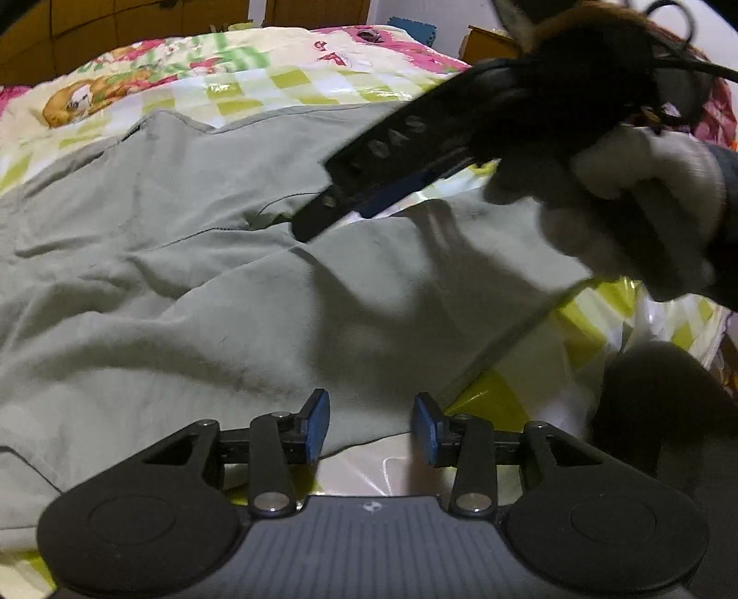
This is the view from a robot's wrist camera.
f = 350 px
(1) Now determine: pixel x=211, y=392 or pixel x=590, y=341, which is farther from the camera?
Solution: Pixel x=590, y=341
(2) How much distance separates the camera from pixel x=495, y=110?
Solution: Roughly 9.9 cm
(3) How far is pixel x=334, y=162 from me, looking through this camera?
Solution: Roughly 12.0 cm
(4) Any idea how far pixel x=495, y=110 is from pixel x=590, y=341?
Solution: Roughly 17.9 cm
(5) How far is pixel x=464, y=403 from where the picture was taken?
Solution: Roughly 16.6 cm
